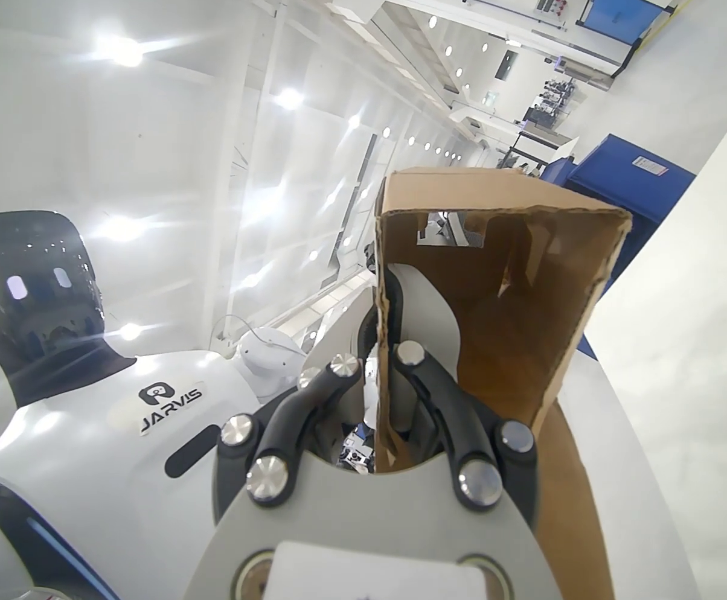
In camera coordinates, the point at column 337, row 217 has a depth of 219.3 inches.
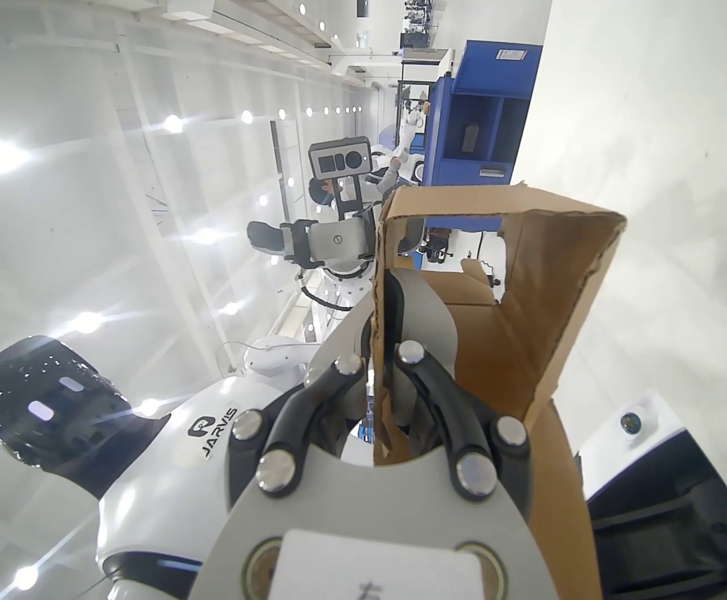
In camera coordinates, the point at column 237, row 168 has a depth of 171.2 inches.
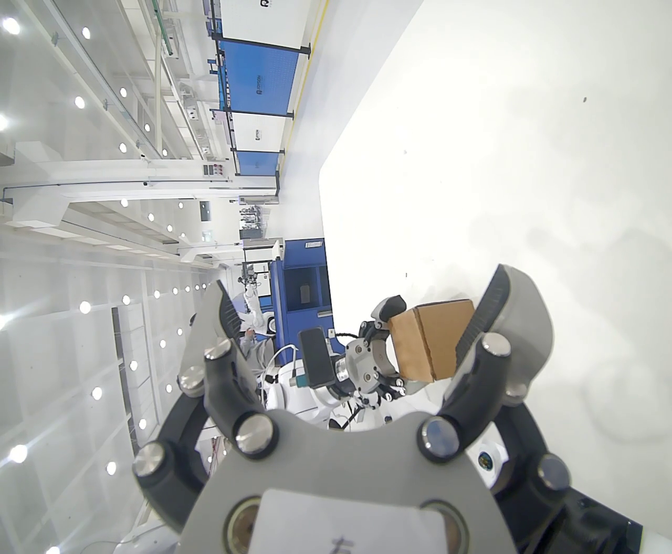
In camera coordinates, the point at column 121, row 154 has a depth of 167.5 inches.
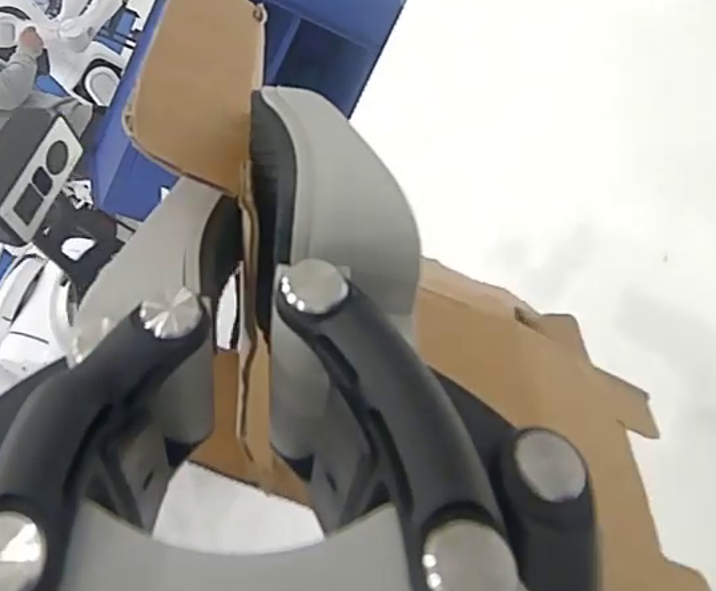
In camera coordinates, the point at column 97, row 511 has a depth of 2.7 inches.
